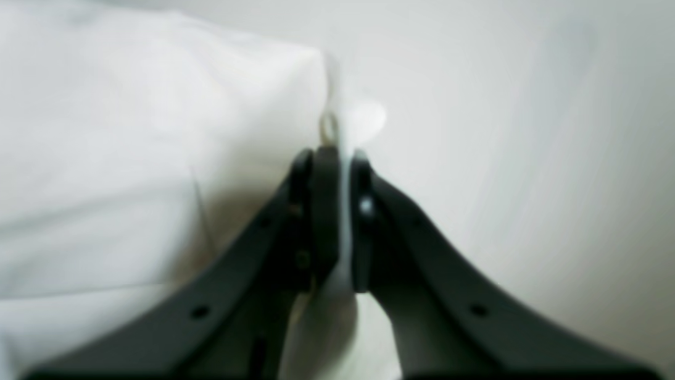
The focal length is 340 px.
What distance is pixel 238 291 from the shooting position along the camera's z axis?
0.065 metres

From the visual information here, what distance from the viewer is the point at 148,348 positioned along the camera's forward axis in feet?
0.167

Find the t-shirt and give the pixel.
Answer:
(99, 152)

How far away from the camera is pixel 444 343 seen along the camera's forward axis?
2.41 inches

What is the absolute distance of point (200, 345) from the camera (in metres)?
0.052

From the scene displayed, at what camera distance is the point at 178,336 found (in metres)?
0.054
